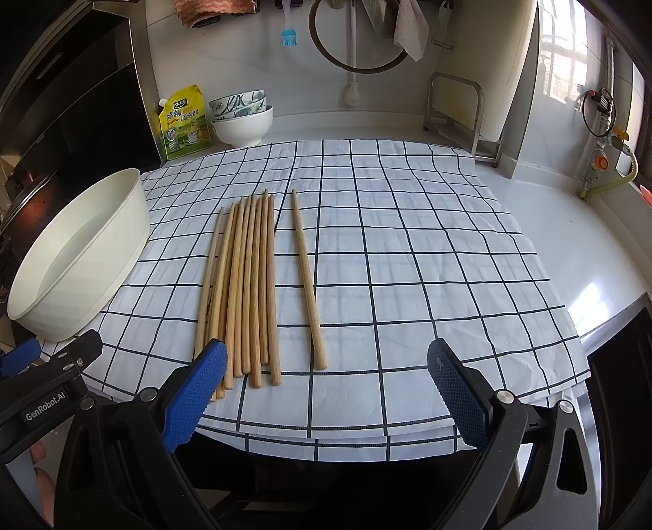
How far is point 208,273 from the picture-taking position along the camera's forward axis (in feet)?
0.73

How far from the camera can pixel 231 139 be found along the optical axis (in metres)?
0.43

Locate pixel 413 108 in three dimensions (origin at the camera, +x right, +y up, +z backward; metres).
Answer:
(0.216, 0.427, -0.498)

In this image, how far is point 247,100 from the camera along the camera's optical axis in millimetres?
369

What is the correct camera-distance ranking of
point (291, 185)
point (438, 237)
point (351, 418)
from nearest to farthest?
point (351, 418) < point (438, 237) < point (291, 185)

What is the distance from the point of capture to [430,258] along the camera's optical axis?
230mm

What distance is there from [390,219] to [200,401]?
10.06 inches

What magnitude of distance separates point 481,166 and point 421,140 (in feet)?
0.50

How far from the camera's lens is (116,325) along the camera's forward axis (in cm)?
18.7

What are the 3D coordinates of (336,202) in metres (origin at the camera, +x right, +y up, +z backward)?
(0.011, 0.093, -0.297)

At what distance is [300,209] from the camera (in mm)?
290

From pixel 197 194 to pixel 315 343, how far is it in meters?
0.31

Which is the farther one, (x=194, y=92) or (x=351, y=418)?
(x=194, y=92)

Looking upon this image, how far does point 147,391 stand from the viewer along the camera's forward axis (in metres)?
0.06

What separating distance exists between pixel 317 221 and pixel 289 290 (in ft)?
0.32

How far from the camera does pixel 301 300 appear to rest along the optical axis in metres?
0.21

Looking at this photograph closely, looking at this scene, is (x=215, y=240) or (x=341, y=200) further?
(x=341, y=200)

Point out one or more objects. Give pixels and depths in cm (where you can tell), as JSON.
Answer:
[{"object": "metal rack", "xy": [460, 114], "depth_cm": 37.8}, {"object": "bare white counter", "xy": [590, 252]}]
